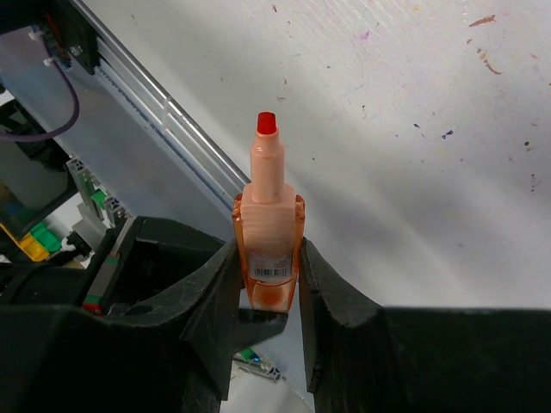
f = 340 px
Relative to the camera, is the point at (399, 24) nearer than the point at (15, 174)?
Yep
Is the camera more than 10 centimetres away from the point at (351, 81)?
Yep
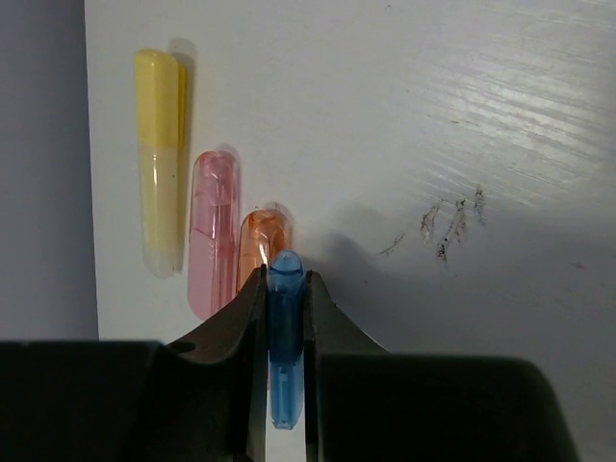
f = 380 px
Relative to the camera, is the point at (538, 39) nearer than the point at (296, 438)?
Yep
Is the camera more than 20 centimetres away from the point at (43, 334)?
Yep
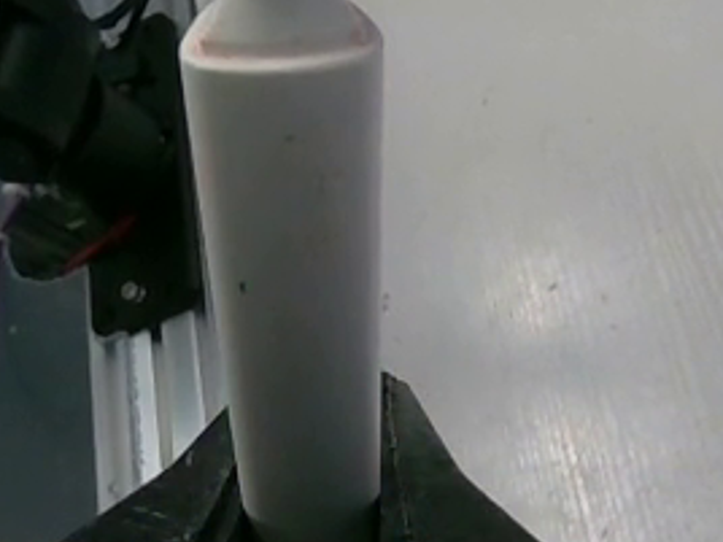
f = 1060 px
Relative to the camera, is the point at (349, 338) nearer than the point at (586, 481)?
Yep
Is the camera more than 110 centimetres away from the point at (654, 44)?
Nope
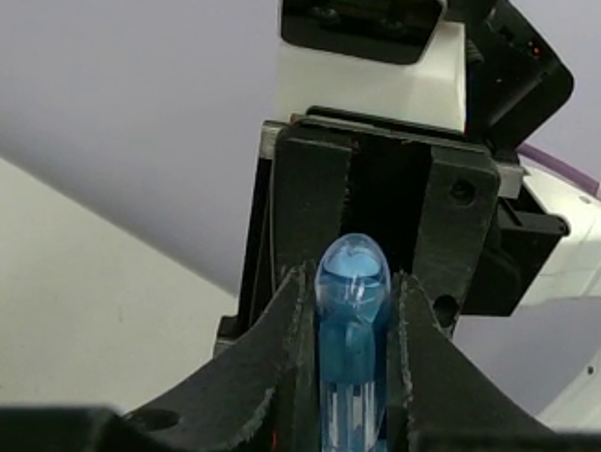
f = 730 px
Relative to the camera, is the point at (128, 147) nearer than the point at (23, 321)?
Nope
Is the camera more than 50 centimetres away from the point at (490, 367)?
Yep
